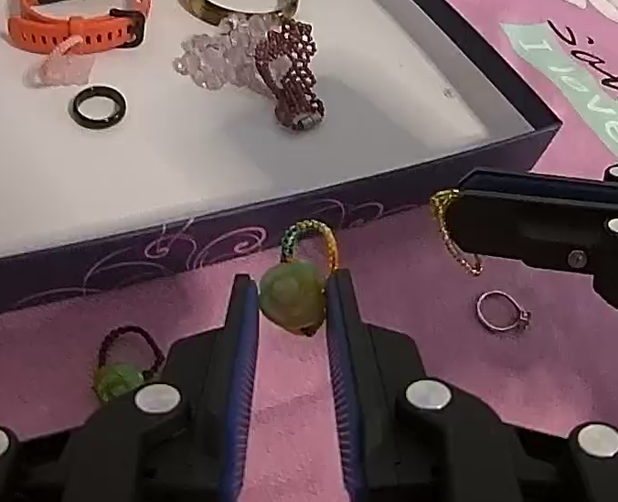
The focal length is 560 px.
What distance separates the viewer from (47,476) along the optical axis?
7.1 cm

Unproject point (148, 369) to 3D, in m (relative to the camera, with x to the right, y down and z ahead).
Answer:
(-0.047, 0.037, 0.162)

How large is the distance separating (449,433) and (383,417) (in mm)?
11

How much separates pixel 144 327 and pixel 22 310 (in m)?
0.040

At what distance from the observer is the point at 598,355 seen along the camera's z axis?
0.202 meters

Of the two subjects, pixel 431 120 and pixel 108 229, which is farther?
pixel 431 120

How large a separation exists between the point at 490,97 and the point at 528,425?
0.532 feet

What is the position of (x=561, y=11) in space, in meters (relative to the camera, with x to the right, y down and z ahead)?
(0.201, -0.178, 0.378)

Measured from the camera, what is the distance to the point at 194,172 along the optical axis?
0.681 ft

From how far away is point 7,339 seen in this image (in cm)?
15.4

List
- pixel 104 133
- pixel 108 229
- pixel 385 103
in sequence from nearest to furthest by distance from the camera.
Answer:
pixel 108 229 → pixel 104 133 → pixel 385 103

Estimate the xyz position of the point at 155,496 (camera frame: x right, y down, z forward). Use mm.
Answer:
(-21, 35, 72)

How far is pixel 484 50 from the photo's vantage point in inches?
10.24

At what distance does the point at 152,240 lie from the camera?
158 mm

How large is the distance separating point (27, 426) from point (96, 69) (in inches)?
6.11

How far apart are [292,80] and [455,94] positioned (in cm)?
9.2

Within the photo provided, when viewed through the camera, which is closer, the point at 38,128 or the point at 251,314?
the point at 251,314

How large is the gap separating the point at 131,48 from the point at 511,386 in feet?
0.701

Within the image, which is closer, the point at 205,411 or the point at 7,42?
the point at 205,411

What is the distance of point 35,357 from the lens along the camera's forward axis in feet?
0.505

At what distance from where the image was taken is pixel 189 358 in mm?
96

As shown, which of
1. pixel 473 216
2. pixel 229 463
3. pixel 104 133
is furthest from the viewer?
pixel 104 133

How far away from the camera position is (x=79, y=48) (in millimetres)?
221
